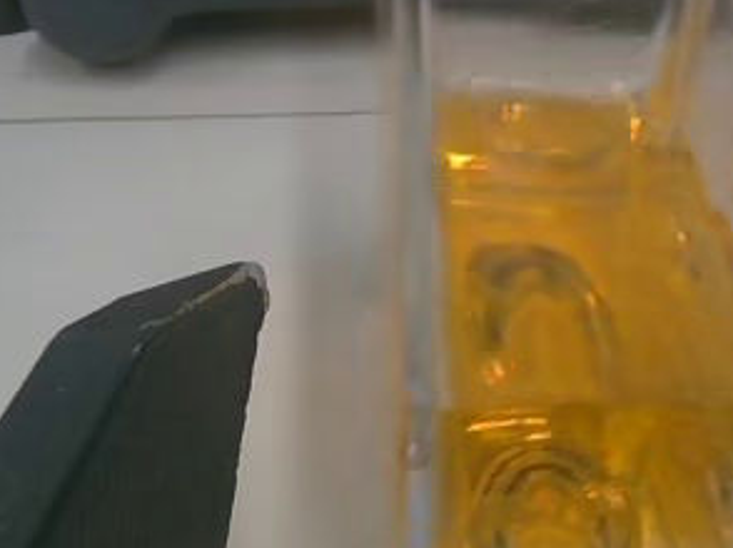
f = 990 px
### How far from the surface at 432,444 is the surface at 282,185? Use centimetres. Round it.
14

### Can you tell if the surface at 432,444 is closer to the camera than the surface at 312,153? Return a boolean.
true

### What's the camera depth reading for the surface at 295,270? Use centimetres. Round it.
22

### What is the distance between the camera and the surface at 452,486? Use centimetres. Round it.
12

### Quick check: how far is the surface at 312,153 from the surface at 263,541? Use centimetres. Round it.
12

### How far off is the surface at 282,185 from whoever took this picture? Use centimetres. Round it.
25

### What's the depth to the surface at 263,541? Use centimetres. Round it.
16

